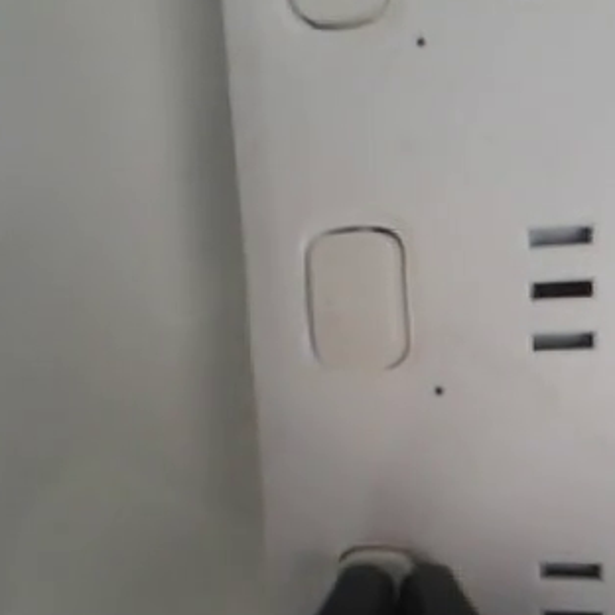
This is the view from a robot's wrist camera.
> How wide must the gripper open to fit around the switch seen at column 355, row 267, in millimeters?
12 mm
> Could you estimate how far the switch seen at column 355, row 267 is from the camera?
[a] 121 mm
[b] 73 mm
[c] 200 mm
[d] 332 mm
[a] 121 mm
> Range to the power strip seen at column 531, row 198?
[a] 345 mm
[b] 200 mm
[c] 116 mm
[c] 116 mm
